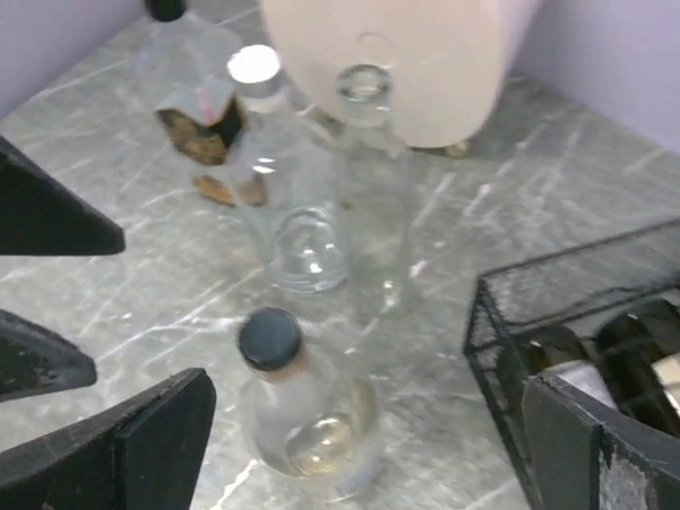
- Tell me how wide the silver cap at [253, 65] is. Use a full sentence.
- The width of the silver cap at [253, 65] is 3.1 centimeters.
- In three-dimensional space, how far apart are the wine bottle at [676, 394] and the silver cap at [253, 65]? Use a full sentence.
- The wine bottle at [676, 394] and the silver cap at [253, 65] sit about 37.3 centimeters from each other.
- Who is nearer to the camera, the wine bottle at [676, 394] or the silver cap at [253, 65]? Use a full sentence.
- Measured from the camera, the closer of the wine bottle at [676, 394] and the silver cap at [253, 65] is the silver cap.
